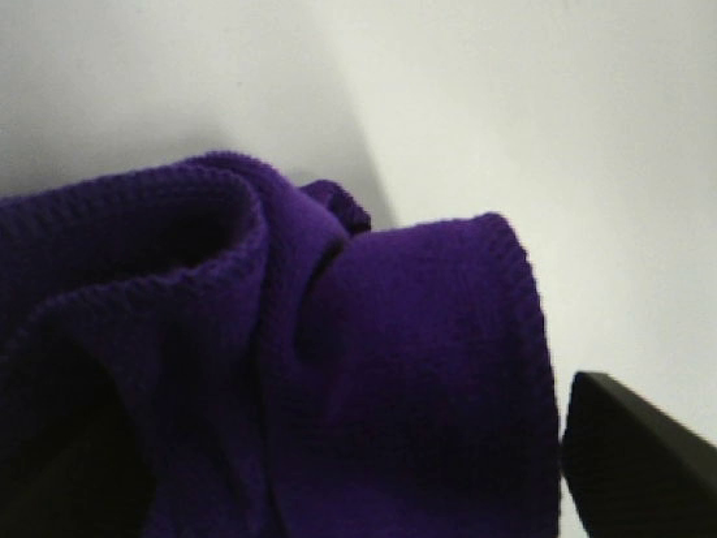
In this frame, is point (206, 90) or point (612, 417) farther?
point (206, 90)

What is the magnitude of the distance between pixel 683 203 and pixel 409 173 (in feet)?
0.469

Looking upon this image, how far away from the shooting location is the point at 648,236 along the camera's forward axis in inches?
9.73

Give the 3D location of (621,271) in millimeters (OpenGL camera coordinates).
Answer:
(97, -1, -239)

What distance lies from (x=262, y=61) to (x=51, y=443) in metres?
0.095

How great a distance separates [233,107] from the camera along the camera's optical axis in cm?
14.6

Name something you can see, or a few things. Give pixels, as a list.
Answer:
- towel [275, 399]

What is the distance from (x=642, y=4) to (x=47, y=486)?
24.0 centimetres

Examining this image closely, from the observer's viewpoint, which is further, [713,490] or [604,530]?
[604,530]

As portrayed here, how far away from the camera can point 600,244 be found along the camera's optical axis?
0.230m

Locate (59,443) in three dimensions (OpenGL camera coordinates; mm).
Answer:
(-42, -24, -91)

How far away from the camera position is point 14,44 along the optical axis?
12.1cm

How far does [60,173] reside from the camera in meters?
0.127

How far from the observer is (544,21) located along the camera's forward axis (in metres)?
0.204

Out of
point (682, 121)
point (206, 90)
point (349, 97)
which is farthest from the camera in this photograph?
point (682, 121)

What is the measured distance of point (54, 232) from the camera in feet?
0.360

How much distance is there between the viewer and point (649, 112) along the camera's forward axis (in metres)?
0.241

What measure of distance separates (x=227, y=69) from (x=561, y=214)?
12.4cm
